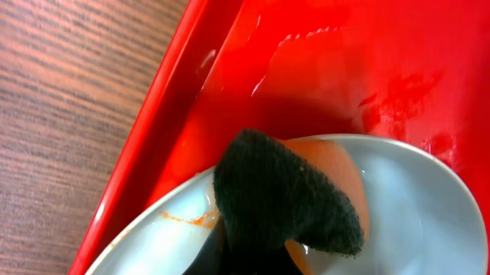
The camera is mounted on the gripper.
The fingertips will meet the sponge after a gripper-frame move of 1.1 centimetres right, 2.6 centimetres up and 1.7 centimetres back.
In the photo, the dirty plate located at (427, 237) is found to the right of the gripper.
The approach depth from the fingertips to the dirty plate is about 1.6 centimetres.
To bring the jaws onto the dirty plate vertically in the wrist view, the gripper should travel 2.4 centimetres down.
